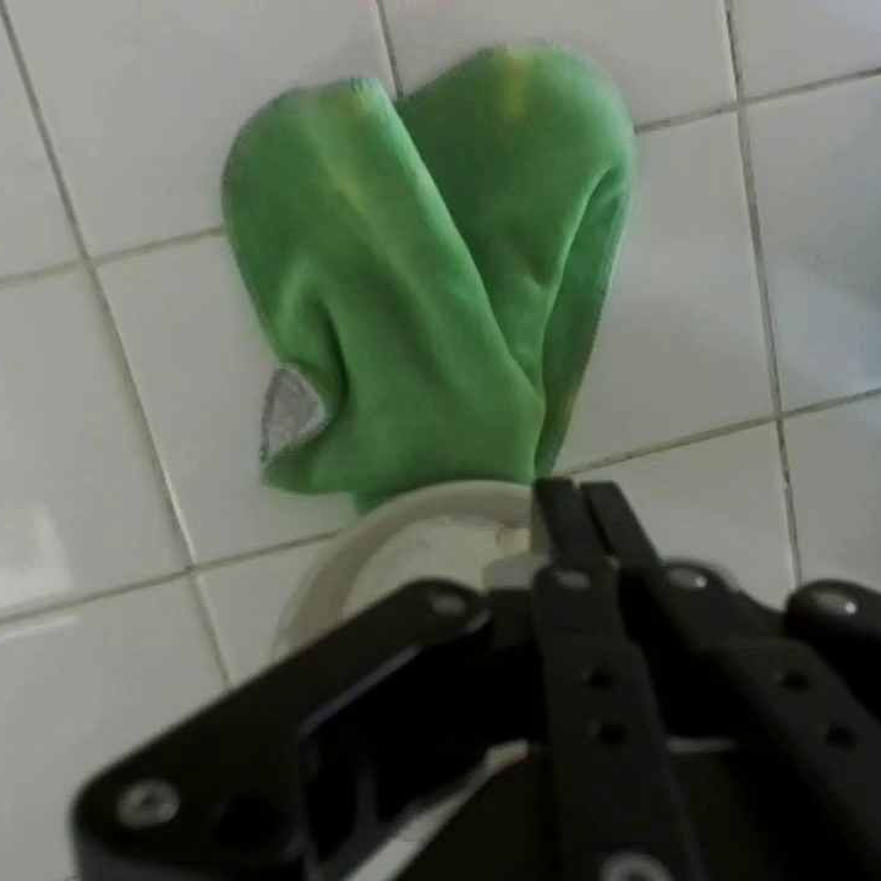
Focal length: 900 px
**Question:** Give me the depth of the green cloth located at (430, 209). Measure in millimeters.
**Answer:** Somewhere near 269 millimeters.

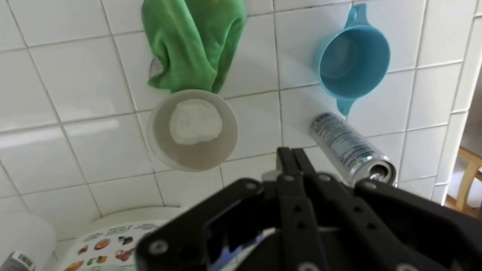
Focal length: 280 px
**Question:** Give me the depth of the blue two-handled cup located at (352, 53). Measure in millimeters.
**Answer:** Somewhere near 413 millimeters.

